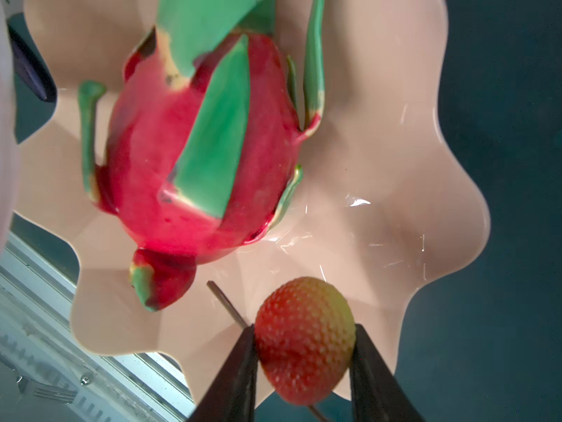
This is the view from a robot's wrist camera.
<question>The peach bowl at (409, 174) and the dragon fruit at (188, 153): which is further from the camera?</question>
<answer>That would be the peach bowl.</answer>
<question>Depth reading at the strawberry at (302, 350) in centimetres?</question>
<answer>Somewhere near 7.5 cm.</answer>
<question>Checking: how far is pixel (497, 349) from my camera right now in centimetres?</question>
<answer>Depth: 17.5 cm.</answer>
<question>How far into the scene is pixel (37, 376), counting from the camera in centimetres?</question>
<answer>It's about 28.3 cm away.</answer>
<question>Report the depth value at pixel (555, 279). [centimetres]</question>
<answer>It's about 15.7 cm away.</answer>
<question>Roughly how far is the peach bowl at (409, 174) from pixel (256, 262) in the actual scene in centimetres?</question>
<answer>~12.3 cm</answer>
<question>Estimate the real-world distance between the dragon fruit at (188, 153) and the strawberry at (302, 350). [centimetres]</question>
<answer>That's roughly 7.4 cm.</answer>
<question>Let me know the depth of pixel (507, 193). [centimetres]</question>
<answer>I'd estimate 15.3 cm.</answer>
